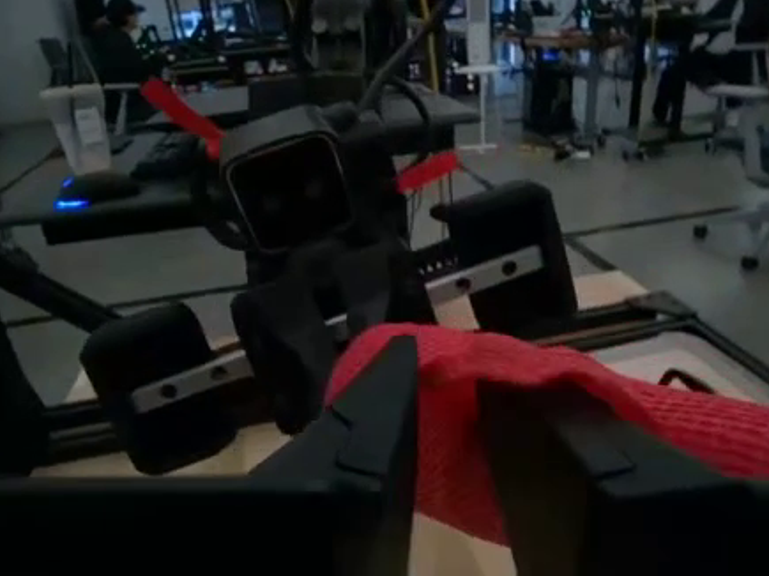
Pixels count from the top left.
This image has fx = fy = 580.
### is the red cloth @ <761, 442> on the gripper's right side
yep

